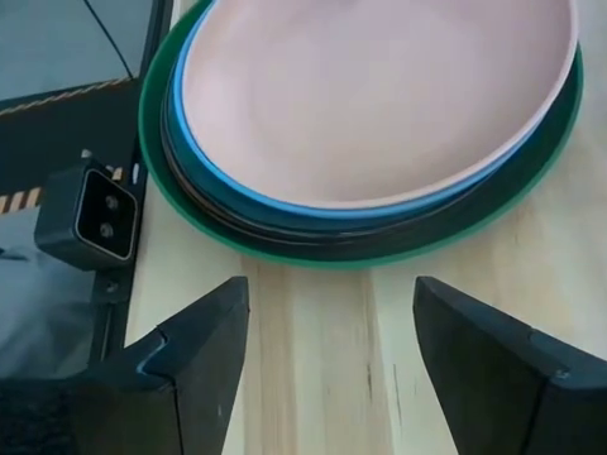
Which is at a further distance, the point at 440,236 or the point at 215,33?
the point at 215,33

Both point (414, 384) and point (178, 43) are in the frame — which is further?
point (178, 43)

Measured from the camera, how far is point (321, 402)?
19.4cm

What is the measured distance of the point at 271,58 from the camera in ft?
0.78

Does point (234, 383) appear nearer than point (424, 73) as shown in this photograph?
Yes

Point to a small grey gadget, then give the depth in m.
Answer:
(87,215), 0.212 m

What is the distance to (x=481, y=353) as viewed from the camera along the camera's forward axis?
0.07 m

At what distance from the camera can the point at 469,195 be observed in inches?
7.12

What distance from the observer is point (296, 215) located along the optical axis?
0.593 ft

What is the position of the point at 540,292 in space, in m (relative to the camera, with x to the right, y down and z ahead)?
(0.115, 0.032, 0.198)

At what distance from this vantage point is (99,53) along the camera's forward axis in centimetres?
35.1

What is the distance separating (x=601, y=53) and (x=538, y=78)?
116mm

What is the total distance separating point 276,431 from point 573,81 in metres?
0.22

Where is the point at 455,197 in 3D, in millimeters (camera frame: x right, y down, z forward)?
(67, -13, 180)

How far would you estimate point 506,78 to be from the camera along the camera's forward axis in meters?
0.19

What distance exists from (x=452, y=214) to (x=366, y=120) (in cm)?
6.8

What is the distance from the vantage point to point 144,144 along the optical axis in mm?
237

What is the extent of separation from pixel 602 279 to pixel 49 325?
0.30 metres
